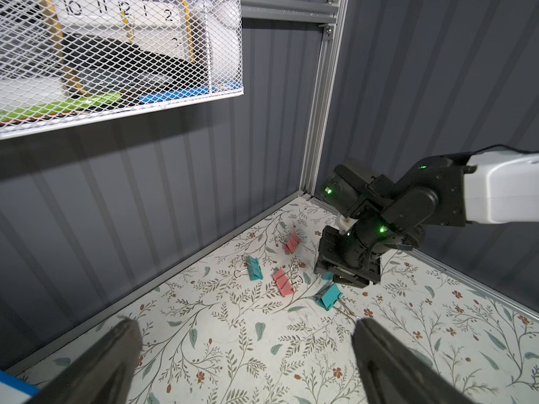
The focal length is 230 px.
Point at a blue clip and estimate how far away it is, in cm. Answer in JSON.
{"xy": [251, 261], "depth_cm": 50.5}
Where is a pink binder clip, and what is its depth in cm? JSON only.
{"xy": [294, 240], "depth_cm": 56.3}
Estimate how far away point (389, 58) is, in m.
0.513
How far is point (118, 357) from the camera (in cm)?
8.0
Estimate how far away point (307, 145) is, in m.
0.727
